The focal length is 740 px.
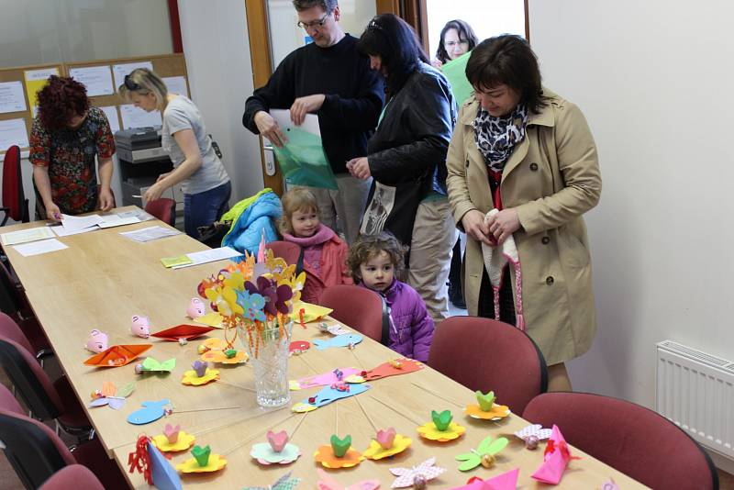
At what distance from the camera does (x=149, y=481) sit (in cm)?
145

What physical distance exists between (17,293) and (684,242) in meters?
2.79

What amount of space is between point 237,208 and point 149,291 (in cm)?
139

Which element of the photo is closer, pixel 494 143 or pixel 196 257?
pixel 494 143

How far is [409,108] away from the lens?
2910 millimetres

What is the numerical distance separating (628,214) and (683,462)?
58.6 inches

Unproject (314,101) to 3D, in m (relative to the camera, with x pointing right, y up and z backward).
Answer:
(-0.23, 0.64, -3.29)

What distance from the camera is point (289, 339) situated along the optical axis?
177 cm

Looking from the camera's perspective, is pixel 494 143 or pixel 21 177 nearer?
pixel 494 143

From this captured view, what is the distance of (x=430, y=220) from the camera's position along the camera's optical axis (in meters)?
3.04

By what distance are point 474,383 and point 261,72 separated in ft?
11.7

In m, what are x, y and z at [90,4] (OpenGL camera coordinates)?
(-2.20, 1.92, -5.91)

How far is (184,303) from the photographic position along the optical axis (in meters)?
2.61

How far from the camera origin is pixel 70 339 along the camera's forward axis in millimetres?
2326

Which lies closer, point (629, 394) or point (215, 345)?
point (215, 345)

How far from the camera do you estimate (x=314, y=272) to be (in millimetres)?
3312

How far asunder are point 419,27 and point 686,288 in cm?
221

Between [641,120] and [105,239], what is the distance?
8.39ft

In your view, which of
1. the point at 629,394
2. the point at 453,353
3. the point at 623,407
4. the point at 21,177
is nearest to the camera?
the point at 623,407

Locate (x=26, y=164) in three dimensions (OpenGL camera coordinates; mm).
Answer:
(-2664, 627, -5805)

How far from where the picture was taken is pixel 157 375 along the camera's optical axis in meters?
2.00

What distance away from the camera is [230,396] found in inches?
72.9

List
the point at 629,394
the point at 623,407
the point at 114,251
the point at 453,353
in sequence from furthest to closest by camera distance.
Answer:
the point at 114,251
the point at 629,394
the point at 453,353
the point at 623,407
